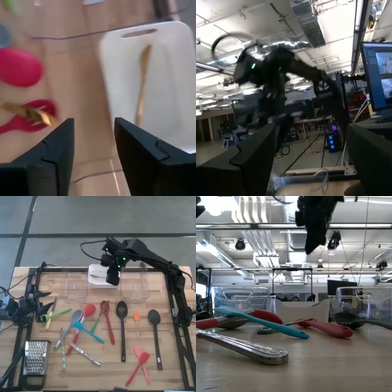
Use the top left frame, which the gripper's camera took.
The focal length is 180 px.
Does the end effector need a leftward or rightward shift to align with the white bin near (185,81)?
right
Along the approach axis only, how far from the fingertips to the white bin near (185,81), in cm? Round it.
20 centimetres
